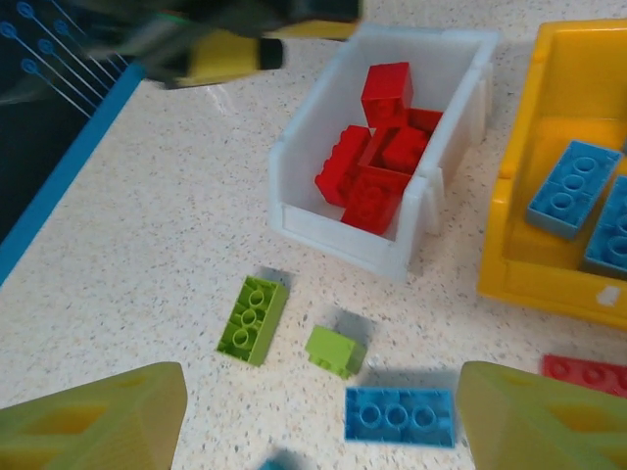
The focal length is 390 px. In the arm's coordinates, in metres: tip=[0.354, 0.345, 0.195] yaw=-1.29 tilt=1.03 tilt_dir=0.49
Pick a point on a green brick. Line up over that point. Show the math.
Green brick: at (253, 320)
Spot straight below the gripper: (411, 429)
Gap right in the picture ≈ -0.114 m
Gap up in the picture ≈ 0.083 m
Picture right, in the arm's axes = (cos(yaw), sin(yaw)) = (cos(-1.29), sin(-1.29)) = (0.277, -0.961)
Picture up, in the arm's axes = (-sin(yaw), cos(yaw)) = (0.961, 0.277)
Move = gap right · picture right + gap up · picture up = -0.114 · (0.277, -0.961) + 0.083 · (0.961, 0.277) = (0.048, 0.133) m
Goal = tip + move = (0.354, 0.345) + (0.048, 0.133) = (0.402, 0.478) m
Distance to move = √(0.048² + 0.133²) = 0.141 m
Lined up before the move (within 0.02 m)? 0.141 ≥ 0.02, so no
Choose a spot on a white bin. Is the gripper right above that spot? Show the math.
White bin: at (449, 59)
Spot straight below the gripper: (411, 429)
Gap right in the picture ≈ 0.067 m
Gap up in the picture ≈ 0.246 m
Picture right, in the arm's axes = (cos(yaw), sin(yaw)) = (cos(-1.29), sin(-1.29)) = (0.277, -0.961)
Picture up, in the arm's axes = (-sin(yaw), cos(yaw)) = (0.961, 0.277)
Move = gap right · picture right + gap up · picture up = 0.067 · (0.277, -0.961) + 0.246 · (0.961, 0.277) = (0.255, 0.004) m
Goal = tip + move = (0.354, 0.345) + (0.255, 0.004) = (0.609, 0.349) m
Distance to move = √(0.255² + 0.004²) = 0.255 m
Lined up (within 0.02 m)? 0.255 ≥ 0.02, so no
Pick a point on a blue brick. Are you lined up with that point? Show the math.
Blue brick: at (560, 208)
Spot straight below the gripper: (411, 429)
Gap right in the picture ≈ 0.116 m
Gap up in the picture ≈ 0.130 m
Picture right, in the arm's axes = (cos(yaw), sin(yaw)) = (cos(-1.29), sin(-1.29)) = (0.277, -0.961)
Picture up, in the arm's axes = (-sin(yaw), cos(yaw)) = (0.961, 0.277)
Move = gap right · picture right + gap up · picture up = 0.116 · (0.277, -0.961) + 0.130 · (0.961, 0.277) = (0.157, -0.075) m
Goal = tip + move = (0.354, 0.345) + (0.157, -0.075) = (0.511, 0.270) m
Distance to move = √(0.157² + (-0.075)²) = 0.174 m
Lined up (within 0.02 m)? 0.174 ≥ 0.02, so no
